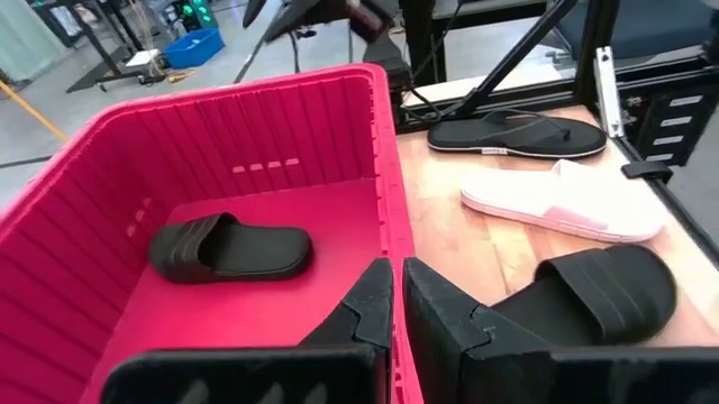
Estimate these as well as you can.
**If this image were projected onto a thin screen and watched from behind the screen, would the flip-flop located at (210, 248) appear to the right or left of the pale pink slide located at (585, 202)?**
Right.

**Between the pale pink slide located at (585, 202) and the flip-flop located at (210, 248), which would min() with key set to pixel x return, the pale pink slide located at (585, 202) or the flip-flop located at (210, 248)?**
The flip-flop.

